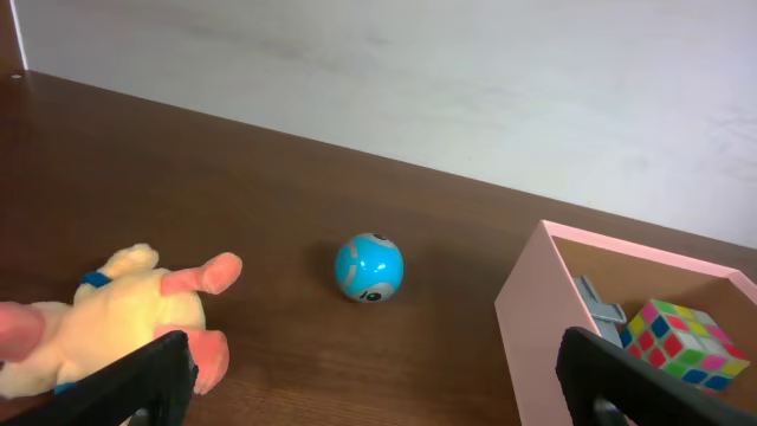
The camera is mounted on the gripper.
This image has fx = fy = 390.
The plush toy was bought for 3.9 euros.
How far is the blue ball at (369, 266) from the end effector fingertips? Round it.
Estimated at 22 cm.
I'm aiming for the coloured puzzle cube at (679, 343): left or right from here?
Pretty sure it's right.
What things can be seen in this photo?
There is a plush toy, a blue ball, a pink-sided box holding a multicoloured puzzle cube and a grey object, all on a dark brown surface, with black gripper fingers at the bottom edge.
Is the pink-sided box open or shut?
The pink-sided box is open at the top.
How far ahead of the fingertips is the coloured puzzle cube at (679, 343), measured along the gripper's pointing direction? Round it.
Around 16 cm to go.
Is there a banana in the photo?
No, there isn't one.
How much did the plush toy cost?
The plush toy cost 3.9 euros.
